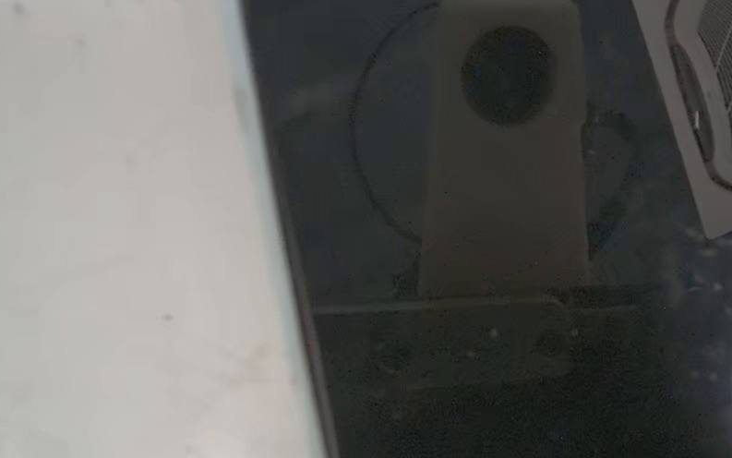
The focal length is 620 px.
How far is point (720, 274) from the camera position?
0.245ft

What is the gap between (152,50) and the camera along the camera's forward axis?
0.082 m

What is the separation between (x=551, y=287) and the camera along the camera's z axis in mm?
80

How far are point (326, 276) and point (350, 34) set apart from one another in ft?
0.094

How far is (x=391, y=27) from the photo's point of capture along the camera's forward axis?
0.076 metres

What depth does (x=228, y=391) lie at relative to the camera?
9.3 centimetres

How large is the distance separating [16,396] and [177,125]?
0.140 feet

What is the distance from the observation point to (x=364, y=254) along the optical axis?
0.273 feet

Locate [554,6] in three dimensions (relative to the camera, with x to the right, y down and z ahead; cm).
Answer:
(2.3, -2.5, 7.2)

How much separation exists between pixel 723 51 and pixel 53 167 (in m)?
0.084

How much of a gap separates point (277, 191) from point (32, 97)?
30 millimetres

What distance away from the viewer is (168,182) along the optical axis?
87 millimetres

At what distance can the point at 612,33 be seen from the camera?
7.1cm

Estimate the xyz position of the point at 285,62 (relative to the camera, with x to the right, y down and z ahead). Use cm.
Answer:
(-0.8, -1.9, 8.0)

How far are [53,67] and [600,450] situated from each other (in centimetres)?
8.3

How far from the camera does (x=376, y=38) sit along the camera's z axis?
7.7 cm

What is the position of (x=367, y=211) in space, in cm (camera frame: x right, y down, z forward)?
(0.1, -0.2, 8.2)
